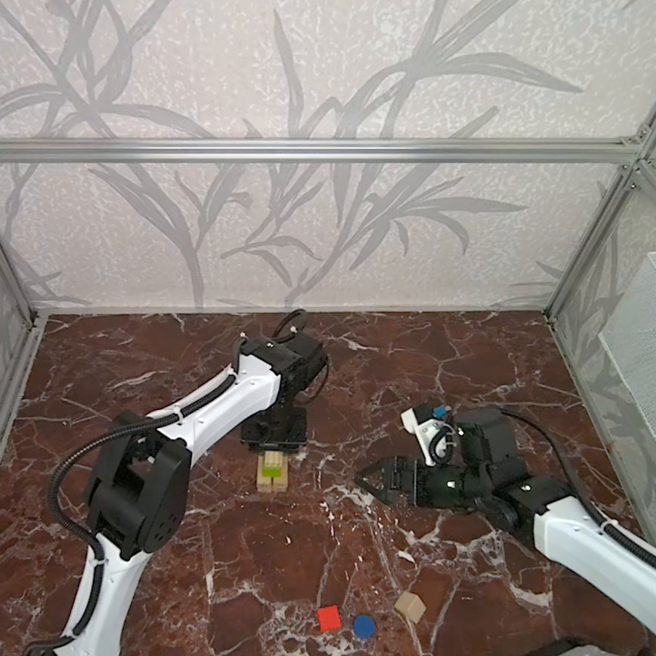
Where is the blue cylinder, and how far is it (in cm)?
(364, 625), 82.4 cm
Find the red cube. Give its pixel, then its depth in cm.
(328, 617), 82.6 cm
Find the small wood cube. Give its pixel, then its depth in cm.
(411, 606), 82.6 cm
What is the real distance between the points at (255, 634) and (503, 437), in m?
0.460
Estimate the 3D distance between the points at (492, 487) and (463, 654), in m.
0.306
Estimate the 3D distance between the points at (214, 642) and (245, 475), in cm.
27.5
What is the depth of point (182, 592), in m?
0.857
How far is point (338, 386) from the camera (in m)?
1.112
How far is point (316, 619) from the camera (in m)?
0.828
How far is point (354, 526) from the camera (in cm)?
92.5
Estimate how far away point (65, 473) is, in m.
0.511
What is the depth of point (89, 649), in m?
0.624
